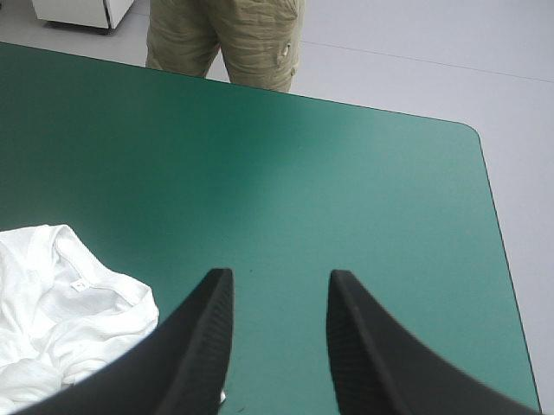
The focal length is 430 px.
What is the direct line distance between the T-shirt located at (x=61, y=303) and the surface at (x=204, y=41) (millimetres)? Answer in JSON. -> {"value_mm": 735}
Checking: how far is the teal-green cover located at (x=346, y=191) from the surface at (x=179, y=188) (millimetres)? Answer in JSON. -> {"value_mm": 248}
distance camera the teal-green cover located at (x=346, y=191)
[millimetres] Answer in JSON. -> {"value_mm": 646}
